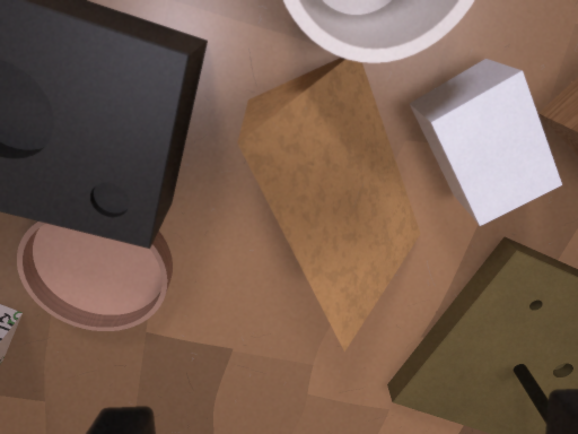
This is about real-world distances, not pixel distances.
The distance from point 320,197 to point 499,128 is 6.3cm.
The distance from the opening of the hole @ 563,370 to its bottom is 0.5cm.
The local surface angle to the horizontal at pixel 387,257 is 50°.
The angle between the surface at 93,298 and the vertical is 90°.
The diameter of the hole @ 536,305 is 0.6cm.
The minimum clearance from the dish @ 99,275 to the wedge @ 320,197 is 5.9cm.
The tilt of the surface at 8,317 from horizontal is 90°.
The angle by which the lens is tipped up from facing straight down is 28°.
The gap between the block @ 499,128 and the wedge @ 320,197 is 1.1cm.
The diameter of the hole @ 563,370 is 1.0cm.
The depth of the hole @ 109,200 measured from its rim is 0.3cm.
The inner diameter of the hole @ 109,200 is 1.2cm.
